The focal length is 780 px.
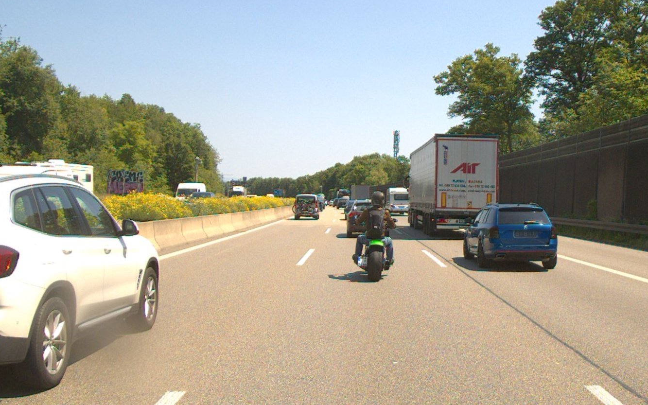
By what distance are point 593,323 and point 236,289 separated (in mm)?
6221

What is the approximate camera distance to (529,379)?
6733 millimetres

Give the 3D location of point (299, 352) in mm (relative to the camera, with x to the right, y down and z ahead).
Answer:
(-249, 1466, 8095)

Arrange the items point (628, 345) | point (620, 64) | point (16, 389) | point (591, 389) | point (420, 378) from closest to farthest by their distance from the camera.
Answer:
point (16, 389)
point (591, 389)
point (420, 378)
point (628, 345)
point (620, 64)

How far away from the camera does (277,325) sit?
9.81m

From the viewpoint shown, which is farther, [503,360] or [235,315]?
[235,315]

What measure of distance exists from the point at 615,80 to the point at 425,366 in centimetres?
6855

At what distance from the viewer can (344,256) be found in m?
21.2

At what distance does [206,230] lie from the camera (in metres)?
30.4

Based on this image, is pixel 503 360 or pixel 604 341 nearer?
pixel 503 360

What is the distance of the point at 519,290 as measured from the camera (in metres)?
13.5

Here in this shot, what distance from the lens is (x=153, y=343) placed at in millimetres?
8511

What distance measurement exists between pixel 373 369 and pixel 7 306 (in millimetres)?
3103

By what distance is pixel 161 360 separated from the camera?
7677 millimetres

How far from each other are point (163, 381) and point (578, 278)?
10.9 metres

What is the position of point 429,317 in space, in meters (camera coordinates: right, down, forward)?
(1.41, 1.47, 10.47)

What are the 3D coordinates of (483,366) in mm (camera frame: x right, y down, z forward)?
(1486, 1458, 7215)

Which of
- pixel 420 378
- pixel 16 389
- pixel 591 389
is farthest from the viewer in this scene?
pixel 420 378

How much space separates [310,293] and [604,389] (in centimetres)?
712

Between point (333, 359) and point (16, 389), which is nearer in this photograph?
point (16, 389)

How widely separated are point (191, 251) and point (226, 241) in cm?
540

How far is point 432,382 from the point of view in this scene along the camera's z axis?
6.62 metres

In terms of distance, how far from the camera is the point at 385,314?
416 inches
